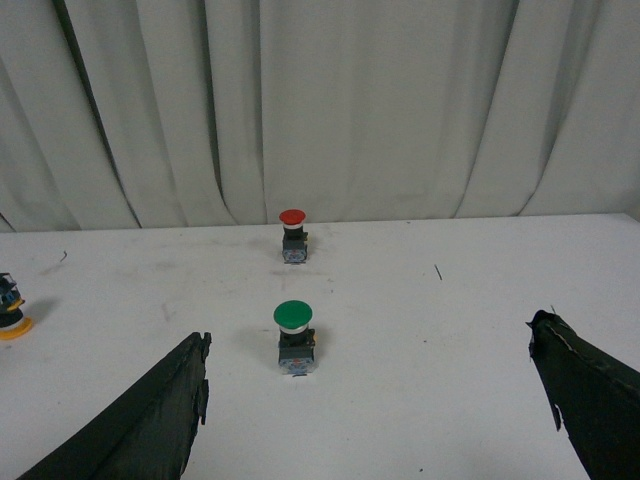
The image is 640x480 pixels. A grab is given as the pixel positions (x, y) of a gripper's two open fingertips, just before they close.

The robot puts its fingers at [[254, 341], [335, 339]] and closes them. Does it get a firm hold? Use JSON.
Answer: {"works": true}

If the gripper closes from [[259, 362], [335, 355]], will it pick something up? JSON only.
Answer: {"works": false, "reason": "slips"}

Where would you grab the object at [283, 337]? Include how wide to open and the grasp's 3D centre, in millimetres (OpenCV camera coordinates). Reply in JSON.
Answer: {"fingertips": [[265, 336], [324, 333]], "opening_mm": 60, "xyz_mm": [-27, 92, 406]}

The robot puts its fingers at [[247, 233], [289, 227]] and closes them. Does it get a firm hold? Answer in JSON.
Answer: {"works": false, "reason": "finger_hits_object"}

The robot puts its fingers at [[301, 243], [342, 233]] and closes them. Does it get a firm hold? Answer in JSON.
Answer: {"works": false, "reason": "slips"}

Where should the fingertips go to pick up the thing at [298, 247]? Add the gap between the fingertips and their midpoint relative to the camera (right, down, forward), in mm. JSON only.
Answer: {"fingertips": [[273, 234], [313, 231]], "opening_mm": 59, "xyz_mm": [-41, -17, 592]}

